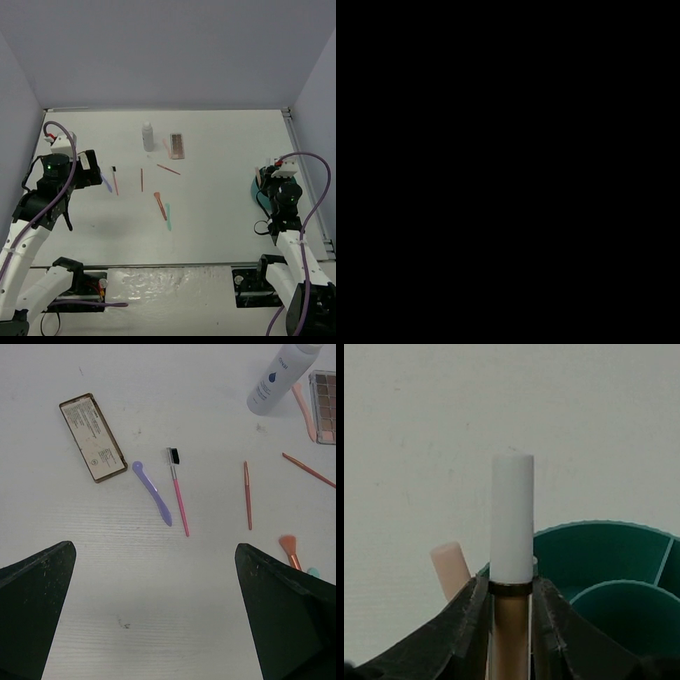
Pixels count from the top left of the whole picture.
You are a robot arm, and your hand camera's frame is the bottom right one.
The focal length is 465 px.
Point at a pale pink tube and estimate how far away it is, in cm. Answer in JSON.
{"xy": [449, 570], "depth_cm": 18.4}
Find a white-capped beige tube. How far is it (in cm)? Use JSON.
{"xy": [512, 631], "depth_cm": 14.0}
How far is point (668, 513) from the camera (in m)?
0.339
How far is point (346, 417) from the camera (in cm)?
38.3
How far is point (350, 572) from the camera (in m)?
0.308
